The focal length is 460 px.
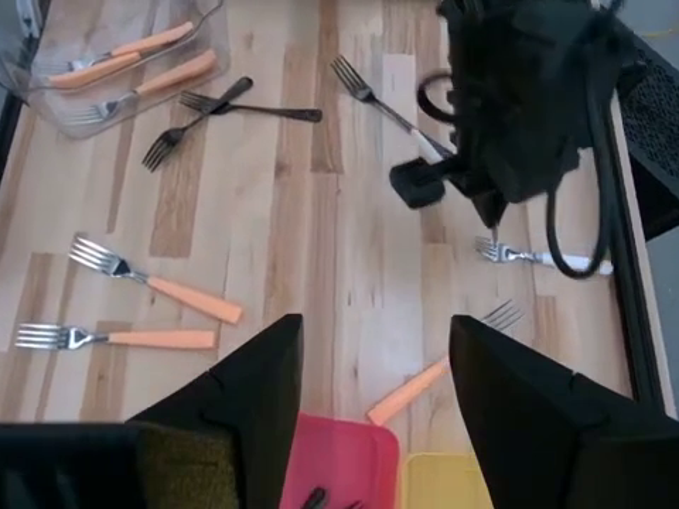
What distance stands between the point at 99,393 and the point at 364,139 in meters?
0.412

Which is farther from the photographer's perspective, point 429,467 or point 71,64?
point 71,64

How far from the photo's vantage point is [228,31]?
0.616 m

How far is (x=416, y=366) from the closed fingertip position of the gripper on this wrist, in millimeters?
398

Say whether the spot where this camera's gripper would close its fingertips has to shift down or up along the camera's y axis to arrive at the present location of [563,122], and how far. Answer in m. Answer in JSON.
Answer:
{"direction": "up", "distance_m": 0.108}

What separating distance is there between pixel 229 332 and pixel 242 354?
0.423 metres

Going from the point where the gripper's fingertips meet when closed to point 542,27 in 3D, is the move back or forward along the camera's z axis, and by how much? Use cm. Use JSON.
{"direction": "forward", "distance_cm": 17.1}

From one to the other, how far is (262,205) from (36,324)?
27.3cm

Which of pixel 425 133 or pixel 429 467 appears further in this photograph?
pixel 425 133

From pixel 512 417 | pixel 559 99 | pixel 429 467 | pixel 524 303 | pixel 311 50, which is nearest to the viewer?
pixel 512 417

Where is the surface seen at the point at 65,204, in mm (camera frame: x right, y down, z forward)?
(-317, -58, 524)

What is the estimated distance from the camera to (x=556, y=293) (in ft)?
1.715

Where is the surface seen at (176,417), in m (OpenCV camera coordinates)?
(-0.022, 0.022, 0.060)

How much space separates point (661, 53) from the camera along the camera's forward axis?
1749 mm

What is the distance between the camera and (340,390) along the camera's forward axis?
1.559 feet

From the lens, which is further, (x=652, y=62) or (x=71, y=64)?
(x=652, y=62)

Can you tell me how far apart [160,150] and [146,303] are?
0.613 feet

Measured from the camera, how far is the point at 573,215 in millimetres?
556

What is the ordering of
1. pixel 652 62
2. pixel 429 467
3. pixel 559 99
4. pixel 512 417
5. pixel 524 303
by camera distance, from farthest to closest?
pixel 652 62 → pixel 524 303 → pixel 429 467 → pixel 559 99 → pixel 512 417

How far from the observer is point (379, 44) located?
622 mm

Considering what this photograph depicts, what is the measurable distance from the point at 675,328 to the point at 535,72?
1.432 m

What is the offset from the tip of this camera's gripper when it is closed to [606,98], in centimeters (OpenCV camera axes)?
(16.5, -12.1, 19.1)

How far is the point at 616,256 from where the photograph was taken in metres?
0.535

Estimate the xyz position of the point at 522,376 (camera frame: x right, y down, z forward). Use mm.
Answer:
(30, 20, 74)

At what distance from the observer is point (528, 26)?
0.288 m

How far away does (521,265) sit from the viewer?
0.531 metres

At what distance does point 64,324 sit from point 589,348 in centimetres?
56.7
